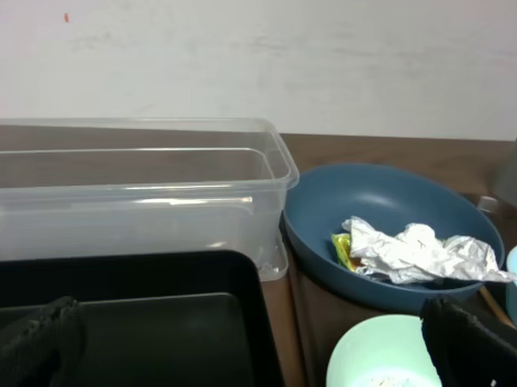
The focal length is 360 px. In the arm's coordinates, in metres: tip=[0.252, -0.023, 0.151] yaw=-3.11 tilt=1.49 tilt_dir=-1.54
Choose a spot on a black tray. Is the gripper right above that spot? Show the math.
Black tray: pixel (174, 307)
Spot straight below the gripper: below the image
Error right in the image ≈ -0.048 m
Error up in the image ≈ 0.137 m
Image right, in the arm's axes = (cos(yaw), sin(yaw)) = (cos(-3.11), sin(-3.11)) = (-1.000, -0.032)
Image up, in the arm's axes = (-sin(yaw), cos(yaw)) = (0.032, -1.000)
Move = error right · image right + error up · image up = -0.048 · (-1.000, -0.032) + 0.137 · (0.032, -1.000) = (0.052, -0.135) m
New position = tip + move = (0.252, -0.023) + (0.052, -0.135) = (0.304, -0.158) m
Distance to move = √(0.052² + (-0.135)²) = 0.145 m
Lined up (within 0.02 m)? 0.145 ≥ 0.02, so no
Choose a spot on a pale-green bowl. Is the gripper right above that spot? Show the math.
Pale-green bowl: pixel (380, 349)
Spot straight below the gripper: below the image
Error right in the image ≈ 0.103 m
Error up in the image ≈ 0.091 m
Image right, in the arm's axes = (cos(yaw), sin(yaw)) = (cos(-3.11), sin(-3.11)) = (-1.000, -0.032)
Image up, in the arm's axes = (-sin(yaw), cos(yaw)) = (0.032, -1.000)
Move = error right · image right + error up · image up = 0.103 · (-1.000, -0.032) + 0.091 · (0.032, -1.000) = (-0.100, -0.094) m
New position = tip + move = (0.252, -0.023) + (-0.100, -0.094) = (0.152, -0.117) m
Distance to move = √((-0.100)² + (-0.094)²) = 0.137 m
Lined up (within 0.02 m)? 0.137 ≥ 0.02, so no
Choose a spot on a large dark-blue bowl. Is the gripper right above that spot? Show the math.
Large dark-blue bowl: pixel (376, 192)
Spot straight below the gripper: below the image
Error right in the image ≈ 0.158 m
Error up in the image ≈ 0.297 m
Image right, in the arm's axes = (cos(yaw), sin(yaw)) = (cos(-3.11), sin(-3.11)) = (-1.000, -0.032)
Image up, in the arm's axes = (-sin(yaw), cos(yaw)) = (0.032, -1.000)
Move = error right · image right + error up · image up = 0.158 · (-1.000, -0.032) + 0.297 · (0.032, -1.000) = (-0.148, -0.302) m
New position = tip + move = (0.252, -0.023) + (-0.148, -0.302) = (0.104, -0.325) m
Distance to move = √((-0.148)² + (-0.302)²) = 0.336 m
Lined up (within 0.02 m)? 0.336 ≥ 0.02, so no
